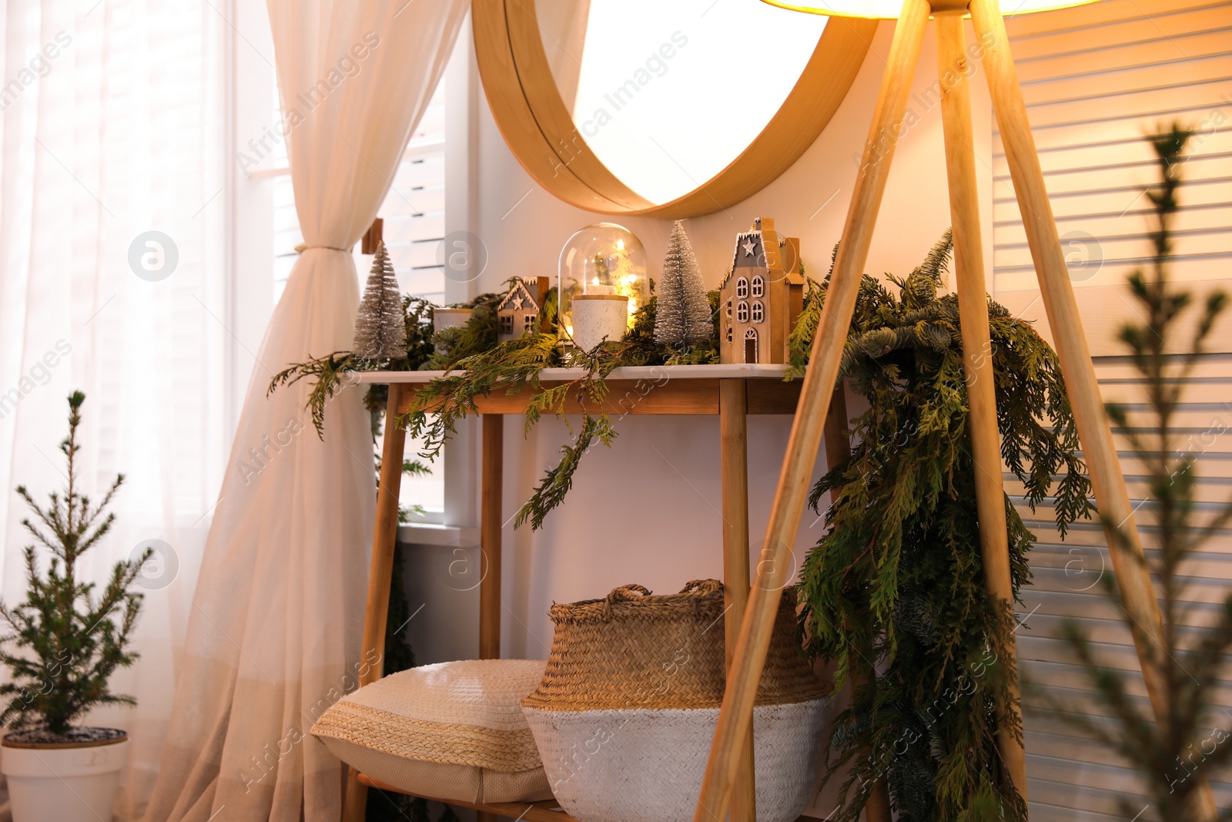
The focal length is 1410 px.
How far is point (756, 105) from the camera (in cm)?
241.0
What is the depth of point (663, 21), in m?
2.547
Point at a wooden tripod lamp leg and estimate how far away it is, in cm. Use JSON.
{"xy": [977, 357], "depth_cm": 193.5}
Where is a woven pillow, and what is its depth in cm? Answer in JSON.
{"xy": [445, 731], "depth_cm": 227.2}
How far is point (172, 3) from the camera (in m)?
3.233
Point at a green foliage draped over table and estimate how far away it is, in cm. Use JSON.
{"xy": [503, 374], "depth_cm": 225.3}
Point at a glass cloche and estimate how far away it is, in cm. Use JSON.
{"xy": [603, 269], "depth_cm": 239.1}
